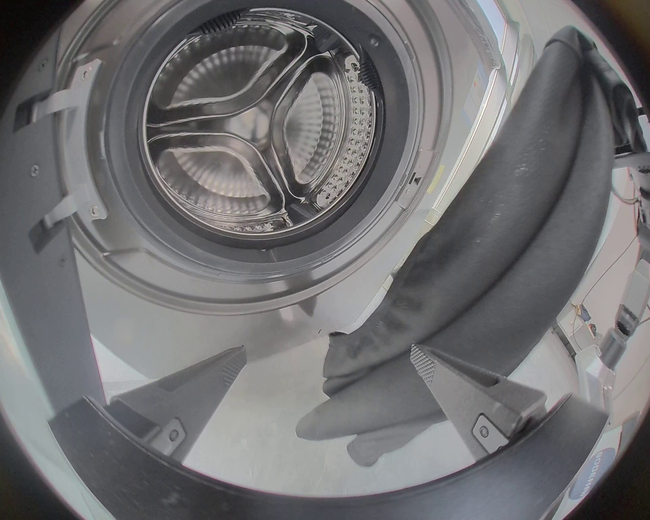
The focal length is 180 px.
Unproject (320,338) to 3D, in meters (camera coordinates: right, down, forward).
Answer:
(-0.012, 0.234, 0.498)

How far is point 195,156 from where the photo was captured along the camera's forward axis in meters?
0.300

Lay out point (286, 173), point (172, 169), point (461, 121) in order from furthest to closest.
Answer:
point (286, 173)
point (172, 169)
point (461, 121)

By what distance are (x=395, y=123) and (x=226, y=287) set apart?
0.306 m

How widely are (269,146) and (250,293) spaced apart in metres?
0.337

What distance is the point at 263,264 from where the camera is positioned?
0.217 m

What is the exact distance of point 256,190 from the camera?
1.410 ft

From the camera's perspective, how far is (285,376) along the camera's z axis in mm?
388

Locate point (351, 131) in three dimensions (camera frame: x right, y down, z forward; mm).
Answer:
(73, -343, 401)

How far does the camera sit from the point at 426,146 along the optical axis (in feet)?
0.683

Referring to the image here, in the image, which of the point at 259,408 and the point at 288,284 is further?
the point at 259,408

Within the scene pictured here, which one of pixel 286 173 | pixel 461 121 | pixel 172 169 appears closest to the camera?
pixel 461 121

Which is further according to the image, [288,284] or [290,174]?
[290,174]

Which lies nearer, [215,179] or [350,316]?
[215,179]

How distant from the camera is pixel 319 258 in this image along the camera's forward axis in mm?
253

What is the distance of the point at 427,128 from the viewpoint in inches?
7.38

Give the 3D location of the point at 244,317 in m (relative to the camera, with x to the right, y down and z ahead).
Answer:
(-0.122, 0.089, 0.250)

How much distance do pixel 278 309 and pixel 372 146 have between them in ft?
1.006

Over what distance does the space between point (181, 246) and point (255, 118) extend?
0.325m

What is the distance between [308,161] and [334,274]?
350 mm

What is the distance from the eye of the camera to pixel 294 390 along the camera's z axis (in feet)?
1.203

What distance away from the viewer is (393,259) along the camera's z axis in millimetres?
374

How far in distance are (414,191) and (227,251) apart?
0.293m
